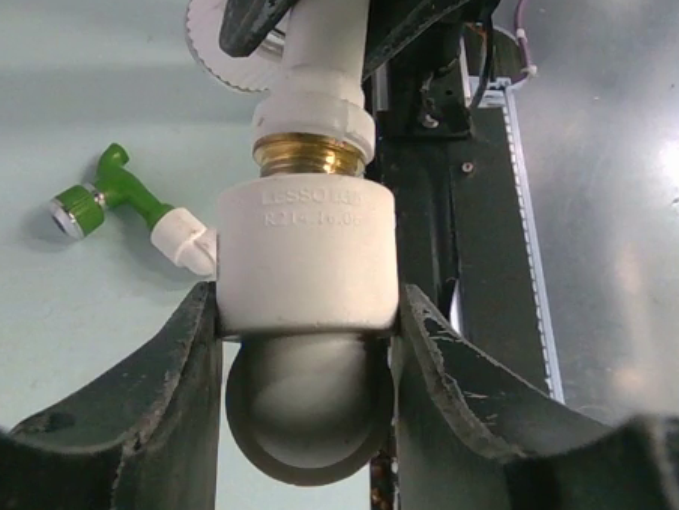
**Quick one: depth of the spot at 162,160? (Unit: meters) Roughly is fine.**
0.56 m.

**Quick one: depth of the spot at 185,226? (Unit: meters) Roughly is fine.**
0.49 m.

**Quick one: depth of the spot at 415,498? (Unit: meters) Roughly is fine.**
0.10 m.

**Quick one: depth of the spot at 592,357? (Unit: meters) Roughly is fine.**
0.50 m.

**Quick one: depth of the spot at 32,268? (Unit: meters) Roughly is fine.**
0.51 m.

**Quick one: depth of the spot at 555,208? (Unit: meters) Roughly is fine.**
0.56 m.

